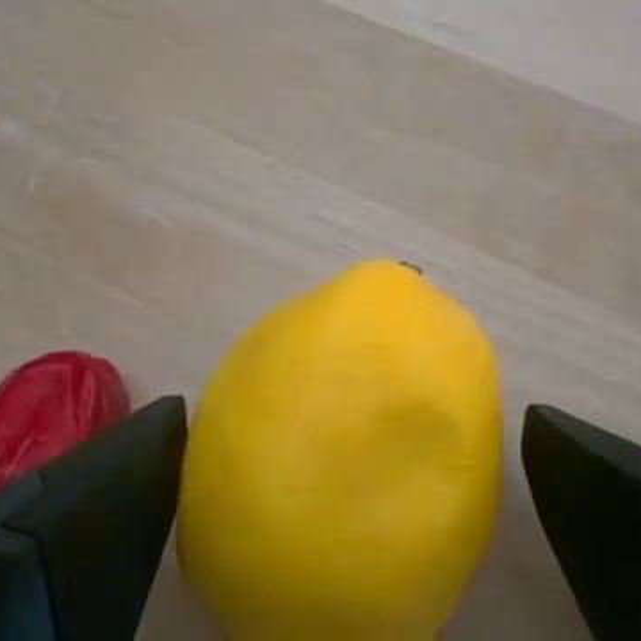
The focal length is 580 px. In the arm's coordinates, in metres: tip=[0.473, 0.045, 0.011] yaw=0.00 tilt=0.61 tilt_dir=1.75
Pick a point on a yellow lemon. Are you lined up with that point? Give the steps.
Yellow lemon: at (340, 444)
Spot straight below the gripper: (363, 420)
Gap right in the picture ≈ -0.002 m
Gap up in the picture ≈ -0.005 m
Picture right, in the arm's axes = (cos(yaw), sin(yaw)) = (cos(0.00), sin(0.00)) = (1.000, 0.000)
Picture up, in the arm's axes = (-sin(yaw), cos(yaw)) = (0.000, 1.000)
Move = gap right × picture right + gap up × picture up = -0.002 × (1.000, 0.000) + (-0.005) × (0.000, 1.000) = (-0.002, -0.005) m
New position = tip + move = (0.473, 0.045) + (-0.002, -0.005) = (0.471, 0.040) m
Length of the move = √((-0.002)² + (-0.005)²) = 0.005 m
Lined up (within 0.02 m)? 0.005 < 0.02, so yes
